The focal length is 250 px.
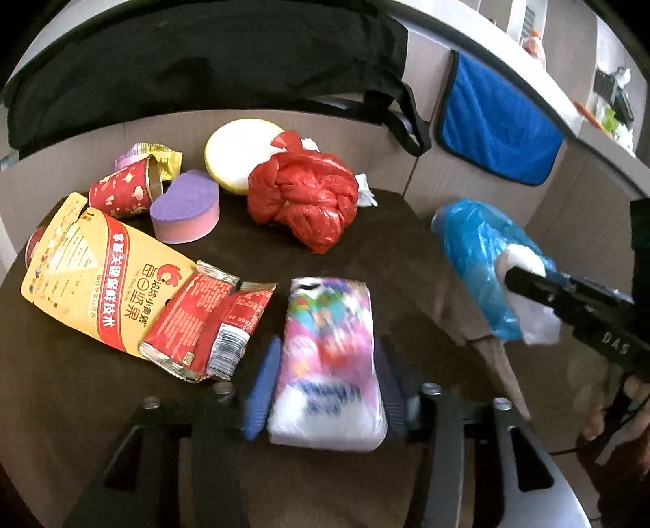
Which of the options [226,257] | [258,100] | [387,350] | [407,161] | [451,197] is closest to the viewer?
[387,350]

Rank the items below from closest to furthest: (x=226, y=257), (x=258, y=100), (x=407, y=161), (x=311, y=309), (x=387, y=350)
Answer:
(x=387, y=350), (x=311, y=309), (x=226, y=257), (x=258, y=100), (x=407, y=161)

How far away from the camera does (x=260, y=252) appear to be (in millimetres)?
220

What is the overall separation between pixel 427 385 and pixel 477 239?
260 millimetres

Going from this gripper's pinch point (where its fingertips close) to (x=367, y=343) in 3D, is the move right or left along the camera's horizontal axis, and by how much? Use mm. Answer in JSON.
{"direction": "right", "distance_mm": 22}

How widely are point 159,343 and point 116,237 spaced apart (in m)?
0.095

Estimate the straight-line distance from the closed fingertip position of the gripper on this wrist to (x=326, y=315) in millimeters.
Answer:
14

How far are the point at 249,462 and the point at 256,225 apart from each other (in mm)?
211

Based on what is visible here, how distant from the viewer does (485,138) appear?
301 millimetres

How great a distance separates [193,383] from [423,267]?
0.781ft

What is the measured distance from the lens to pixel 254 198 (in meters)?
0.227

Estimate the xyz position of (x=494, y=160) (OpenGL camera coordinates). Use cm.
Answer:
(29.5, 20.1, -33.2)

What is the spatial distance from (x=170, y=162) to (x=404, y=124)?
1.038ft

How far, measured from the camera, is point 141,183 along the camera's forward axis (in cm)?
18.9

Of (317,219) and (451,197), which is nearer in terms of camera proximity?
(317,219)

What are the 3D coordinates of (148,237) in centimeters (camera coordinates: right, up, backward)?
(-14.5, 3.0, -16.5)

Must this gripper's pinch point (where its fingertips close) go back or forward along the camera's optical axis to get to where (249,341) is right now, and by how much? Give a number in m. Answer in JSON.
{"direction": "forward", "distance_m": 0.027}

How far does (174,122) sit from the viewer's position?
23.7 centimetres

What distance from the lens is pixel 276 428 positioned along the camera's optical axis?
0.295ft

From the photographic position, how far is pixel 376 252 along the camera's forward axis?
0.838 ft

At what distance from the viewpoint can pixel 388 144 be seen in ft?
1.050

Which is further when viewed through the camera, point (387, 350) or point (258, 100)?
point (258, 100)

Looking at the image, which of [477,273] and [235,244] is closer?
[235,244]

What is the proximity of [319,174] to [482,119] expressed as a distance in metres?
0.296

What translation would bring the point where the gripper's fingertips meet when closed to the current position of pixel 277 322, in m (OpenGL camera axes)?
(-0.034, 0.001, -0.043)

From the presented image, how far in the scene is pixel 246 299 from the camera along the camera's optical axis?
0.538ft

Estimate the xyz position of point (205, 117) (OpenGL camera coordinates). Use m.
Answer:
(-0.154, 0.201, -0.245)
